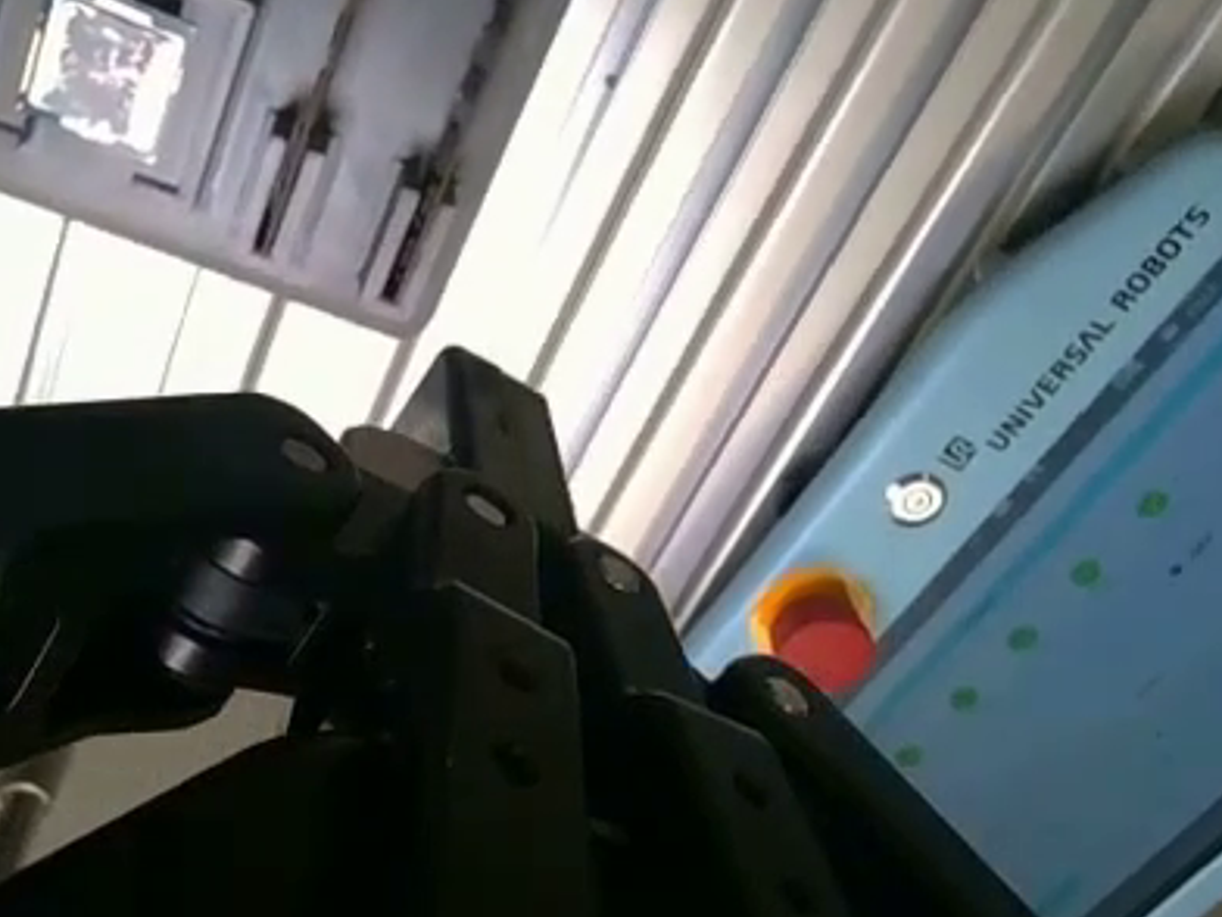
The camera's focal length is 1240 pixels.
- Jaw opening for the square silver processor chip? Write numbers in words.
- four centimetres
